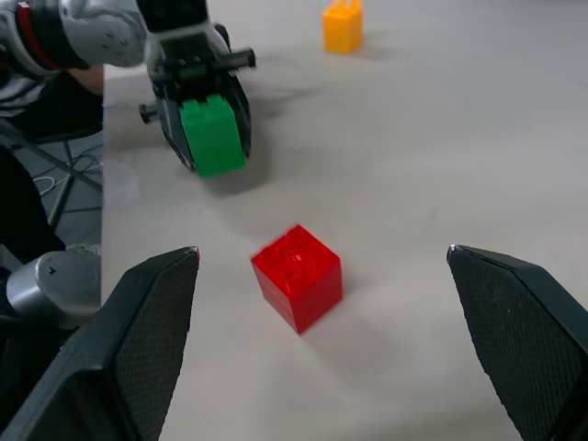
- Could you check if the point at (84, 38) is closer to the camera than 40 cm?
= Yes.
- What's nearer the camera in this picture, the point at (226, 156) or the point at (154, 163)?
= point at (226, 156)
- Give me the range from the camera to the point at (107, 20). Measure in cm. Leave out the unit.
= 28.9
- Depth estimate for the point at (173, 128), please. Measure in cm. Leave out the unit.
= 24.0
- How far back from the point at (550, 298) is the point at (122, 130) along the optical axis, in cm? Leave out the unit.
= 26.8
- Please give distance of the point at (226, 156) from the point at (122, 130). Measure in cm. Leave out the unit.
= 16.2
